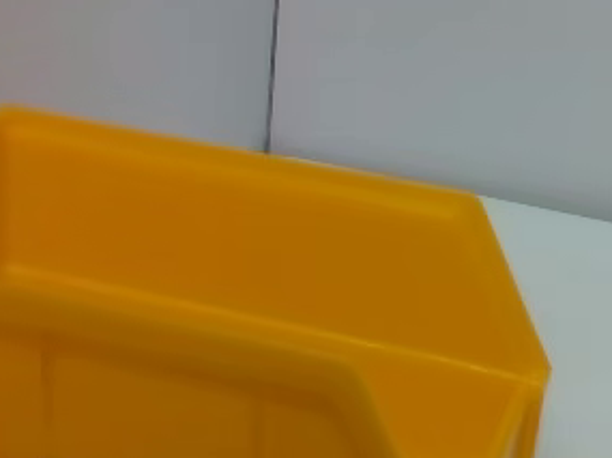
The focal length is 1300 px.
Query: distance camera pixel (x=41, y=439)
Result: It's roughly 37.1 cm from the lens.
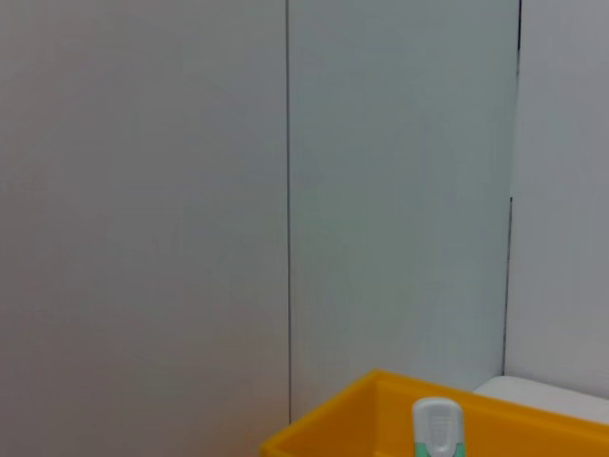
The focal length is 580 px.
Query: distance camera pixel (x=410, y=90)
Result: It's roughly 52.9 cm from the lens.
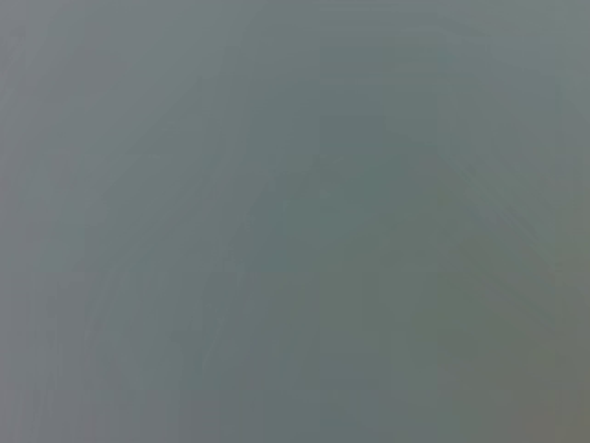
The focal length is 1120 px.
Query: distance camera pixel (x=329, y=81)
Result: It's roughly 32.7 cm from the lens.
